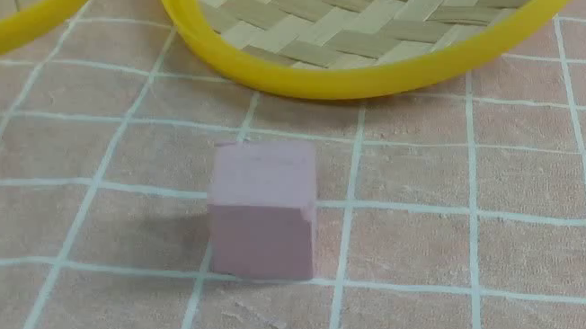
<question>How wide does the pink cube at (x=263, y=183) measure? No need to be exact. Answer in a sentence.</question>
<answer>Side to side, the width of the pink cube at (x=263, y=183) is about 3 cm.</answer>
